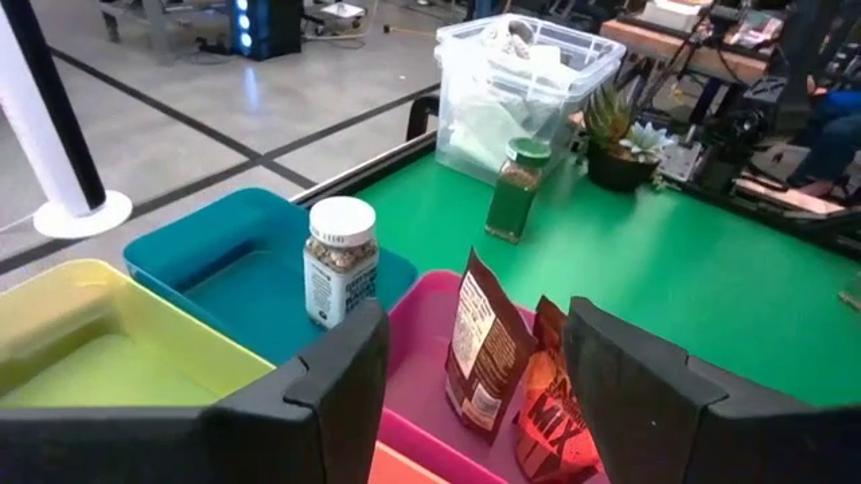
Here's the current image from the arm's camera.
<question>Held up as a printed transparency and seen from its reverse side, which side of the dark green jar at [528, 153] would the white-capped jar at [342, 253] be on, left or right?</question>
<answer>right</answer>
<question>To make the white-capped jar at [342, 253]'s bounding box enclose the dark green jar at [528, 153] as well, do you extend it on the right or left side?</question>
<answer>right</answer>
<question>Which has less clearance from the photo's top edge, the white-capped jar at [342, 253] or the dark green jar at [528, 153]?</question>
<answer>the dark green jar</answer>
